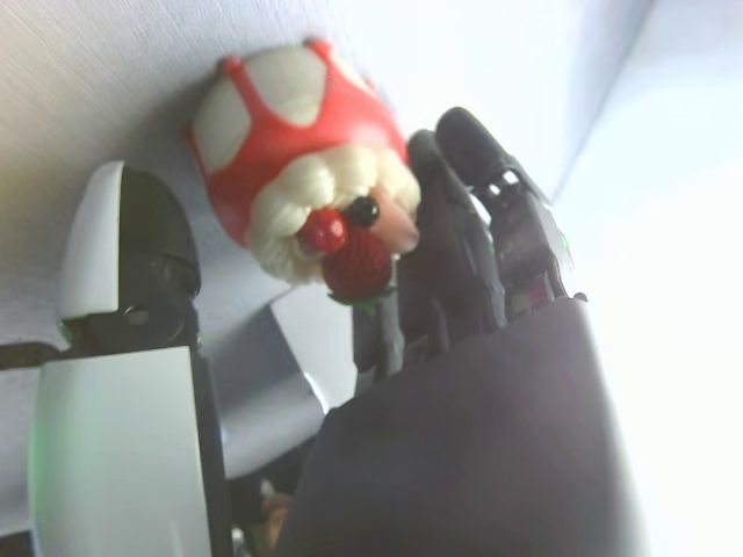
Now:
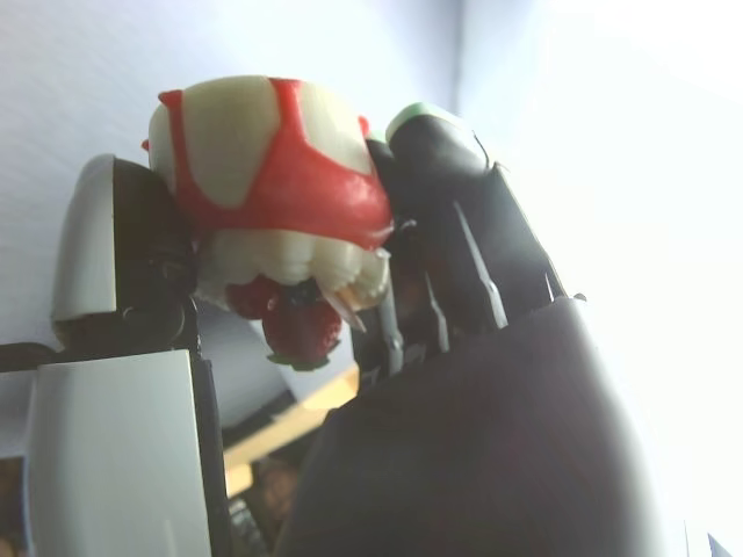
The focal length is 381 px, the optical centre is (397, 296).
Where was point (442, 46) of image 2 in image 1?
[585, 117]
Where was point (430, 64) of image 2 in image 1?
[566, 135]
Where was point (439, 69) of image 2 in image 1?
[572, 140]
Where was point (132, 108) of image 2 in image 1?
hidden
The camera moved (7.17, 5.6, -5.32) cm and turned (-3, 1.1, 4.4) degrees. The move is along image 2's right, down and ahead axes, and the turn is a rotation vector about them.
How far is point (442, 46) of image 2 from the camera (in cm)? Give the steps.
Same point in image 1: (585, 117)
Lens distortion: small
Without the rotation = (585, 117) rotated by (3, -1.1, -4.4) degrees = (566, 80)
Shift in x = 566 - 442 = 124 px
Pixels from centre = 566 - 397 = 169 px
Depth = (focal length * move right - pixels from centre * move ahead) / shift = (381 * 7.17 - 169 * (-5.32)) / 124 = (2731.77 - (-899.08)) / 124 = 3630.85 / 124 = 29.3 cm
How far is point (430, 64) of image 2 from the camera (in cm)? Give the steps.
Same point in image 1: (566, 135)
Lens distortion: small
Without the rotation = (566, 135) rotated by (3, -1.1, -4.4) degrees = (548, 100)
Shift in x = 548 - 430 = 118 px
Pixels from centre = 548 - 397 = 151 px
Depth = (focal length * move right - pixels from centre * move ahead) / shift = (381 * 7.17 - 151 * (-5.32)) / 118 = (2731.77 - (-803.32)) / 118 = 3535.09 / 118 = 30.0 cm
